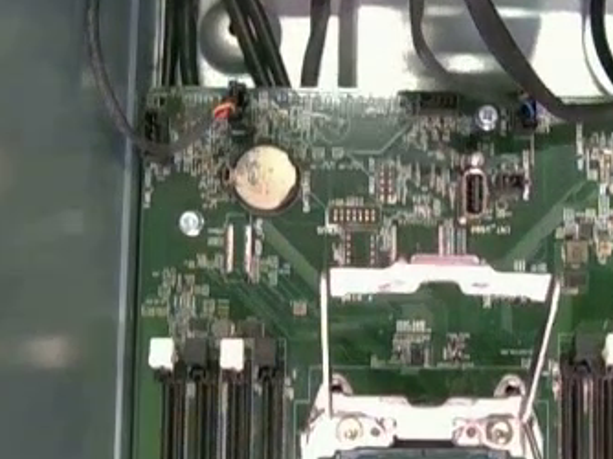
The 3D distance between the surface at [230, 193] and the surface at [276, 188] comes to 0.016 m.
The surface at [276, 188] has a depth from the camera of 0.232 m.
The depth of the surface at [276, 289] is 0.236 m.
